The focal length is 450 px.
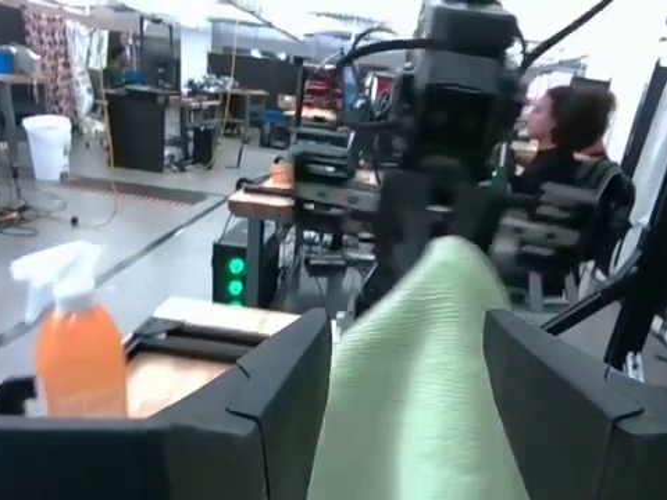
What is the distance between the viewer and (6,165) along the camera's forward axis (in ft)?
16.612

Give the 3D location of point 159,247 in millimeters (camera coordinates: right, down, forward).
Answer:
(-1339, -15, 3603)

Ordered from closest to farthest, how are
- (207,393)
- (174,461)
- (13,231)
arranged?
(174,461), (207,393), (13,231)

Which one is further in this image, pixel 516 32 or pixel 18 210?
pixel 18 210

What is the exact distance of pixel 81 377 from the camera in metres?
0.446

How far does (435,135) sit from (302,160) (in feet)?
0.272

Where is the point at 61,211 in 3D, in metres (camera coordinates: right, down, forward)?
(-2.398, -0.338, 4.190)

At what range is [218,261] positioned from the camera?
7.652ft

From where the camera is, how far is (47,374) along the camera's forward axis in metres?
0.440

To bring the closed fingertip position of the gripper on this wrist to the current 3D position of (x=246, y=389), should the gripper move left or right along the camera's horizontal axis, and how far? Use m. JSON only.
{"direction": "left", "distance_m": 0.032}

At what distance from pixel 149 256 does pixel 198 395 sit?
142.75 inches

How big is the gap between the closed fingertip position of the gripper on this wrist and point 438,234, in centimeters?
15.1

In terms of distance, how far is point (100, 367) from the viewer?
456 mm

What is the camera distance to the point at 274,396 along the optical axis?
0.065 metres

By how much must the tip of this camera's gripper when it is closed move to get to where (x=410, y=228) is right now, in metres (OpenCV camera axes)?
(0.024, -0.032, 0.145)

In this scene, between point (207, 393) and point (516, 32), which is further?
point (516, 32)

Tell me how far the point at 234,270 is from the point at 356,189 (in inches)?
82.16

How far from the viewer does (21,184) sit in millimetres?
4837

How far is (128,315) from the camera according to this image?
103.11 inches

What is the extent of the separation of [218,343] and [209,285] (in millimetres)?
2424

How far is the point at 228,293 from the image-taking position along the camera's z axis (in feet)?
7.745

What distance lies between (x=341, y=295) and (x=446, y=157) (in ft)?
8.241

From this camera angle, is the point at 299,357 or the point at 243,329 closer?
the point at 299,357

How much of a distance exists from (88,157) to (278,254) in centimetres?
426.7

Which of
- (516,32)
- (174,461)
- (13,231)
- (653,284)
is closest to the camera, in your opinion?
(174,461)

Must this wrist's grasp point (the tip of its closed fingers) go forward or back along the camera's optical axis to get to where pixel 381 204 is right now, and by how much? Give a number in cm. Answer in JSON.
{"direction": "forward", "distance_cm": 15.6}

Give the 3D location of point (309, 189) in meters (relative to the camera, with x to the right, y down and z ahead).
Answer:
(-0.015, -0.038, 0.285)
